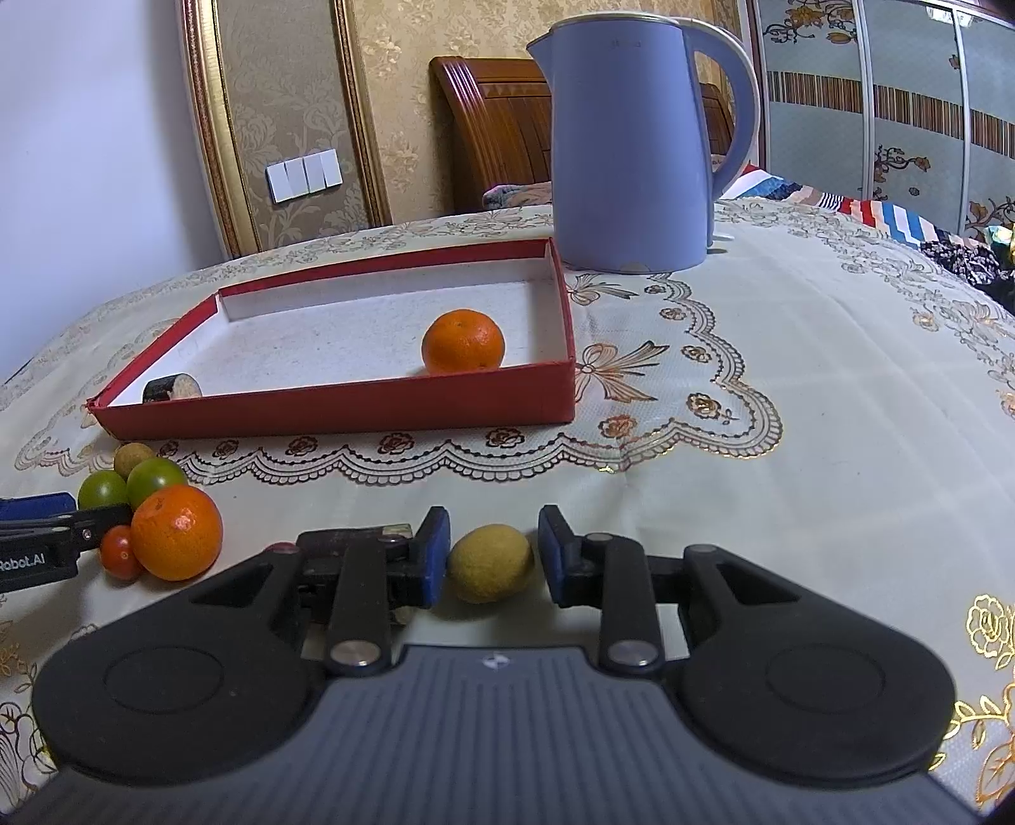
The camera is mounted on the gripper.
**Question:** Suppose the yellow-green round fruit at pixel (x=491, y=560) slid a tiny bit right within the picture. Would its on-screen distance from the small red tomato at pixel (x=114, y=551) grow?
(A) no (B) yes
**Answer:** (B)

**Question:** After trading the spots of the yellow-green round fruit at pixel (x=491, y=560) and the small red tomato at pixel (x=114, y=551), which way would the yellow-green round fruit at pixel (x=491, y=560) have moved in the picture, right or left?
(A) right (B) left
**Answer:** (B)

